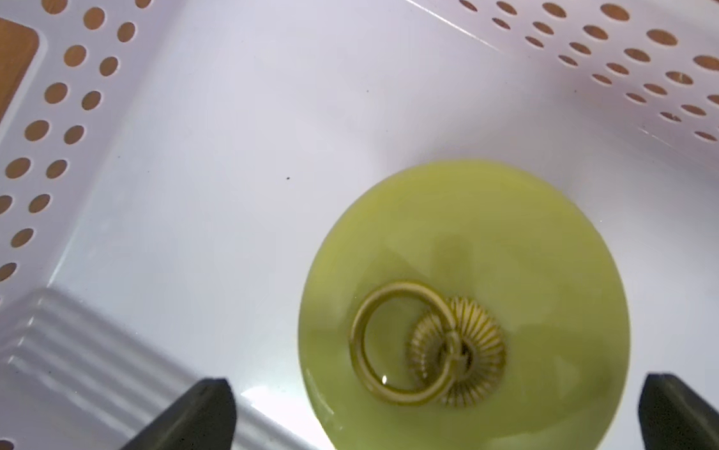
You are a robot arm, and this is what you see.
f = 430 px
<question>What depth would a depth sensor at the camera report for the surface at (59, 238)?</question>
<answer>It's about 22.0 cm away.</answer>
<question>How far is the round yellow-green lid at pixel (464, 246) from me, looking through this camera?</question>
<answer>That's 9.7 cm.</answer>
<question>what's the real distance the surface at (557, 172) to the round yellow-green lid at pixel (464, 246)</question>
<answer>About 9.8 cm.</answer>
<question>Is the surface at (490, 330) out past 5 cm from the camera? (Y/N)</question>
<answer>Y</answer>
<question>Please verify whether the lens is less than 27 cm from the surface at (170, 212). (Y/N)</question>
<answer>Y</answer>
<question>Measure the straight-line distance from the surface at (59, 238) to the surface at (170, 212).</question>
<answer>Roughly 5.0 cm.</answer>
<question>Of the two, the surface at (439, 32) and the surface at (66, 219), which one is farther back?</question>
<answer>Looks like the surface at (66, 219).</answer>
